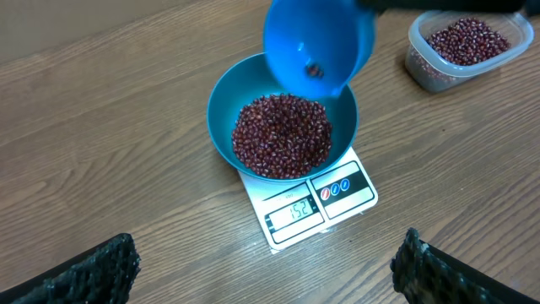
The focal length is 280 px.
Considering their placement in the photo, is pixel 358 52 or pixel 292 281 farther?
pixel 292 281

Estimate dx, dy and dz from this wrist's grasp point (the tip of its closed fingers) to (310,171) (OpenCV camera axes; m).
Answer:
(0.048, -0.011, 0.237)

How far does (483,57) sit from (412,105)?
0.126 m

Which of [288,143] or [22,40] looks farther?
[22,40]

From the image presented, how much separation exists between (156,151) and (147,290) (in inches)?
7.20

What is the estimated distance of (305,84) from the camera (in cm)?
23.2

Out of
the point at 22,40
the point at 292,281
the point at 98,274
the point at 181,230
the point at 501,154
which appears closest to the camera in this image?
the point at 98,274

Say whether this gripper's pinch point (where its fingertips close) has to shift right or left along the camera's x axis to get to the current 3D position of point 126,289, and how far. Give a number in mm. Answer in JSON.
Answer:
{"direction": "left", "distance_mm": 47}

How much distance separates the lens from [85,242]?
1.140ft

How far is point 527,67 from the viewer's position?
448 mm

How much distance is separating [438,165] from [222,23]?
0.428 m

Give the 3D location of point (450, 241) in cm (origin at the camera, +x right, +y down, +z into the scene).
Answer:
(22.7, 11.1, 34.3)

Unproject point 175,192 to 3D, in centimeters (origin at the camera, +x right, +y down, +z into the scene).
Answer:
(-13.0, 5.4, 37.2)

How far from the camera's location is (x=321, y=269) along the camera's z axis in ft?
1.086

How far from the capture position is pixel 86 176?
1.259 feet

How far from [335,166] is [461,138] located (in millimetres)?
203

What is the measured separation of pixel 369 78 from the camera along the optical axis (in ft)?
1.456

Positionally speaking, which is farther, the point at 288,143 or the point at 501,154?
the point at 501,154

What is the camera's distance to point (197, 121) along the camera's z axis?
41.7 centimetres

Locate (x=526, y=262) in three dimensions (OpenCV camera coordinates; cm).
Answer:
(31.2, 13.3, 33.2)

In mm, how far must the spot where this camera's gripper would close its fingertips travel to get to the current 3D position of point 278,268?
260

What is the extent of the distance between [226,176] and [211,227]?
0.070 meters

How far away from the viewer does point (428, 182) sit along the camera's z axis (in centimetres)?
37.3

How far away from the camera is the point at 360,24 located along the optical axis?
184 millimetres

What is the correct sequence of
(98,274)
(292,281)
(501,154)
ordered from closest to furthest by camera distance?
(98,274) → (292,281) → (501,154)

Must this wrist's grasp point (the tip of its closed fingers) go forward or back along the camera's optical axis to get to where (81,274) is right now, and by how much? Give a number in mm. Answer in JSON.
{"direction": "back", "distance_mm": 27}

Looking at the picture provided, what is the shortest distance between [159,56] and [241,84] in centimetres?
21.1
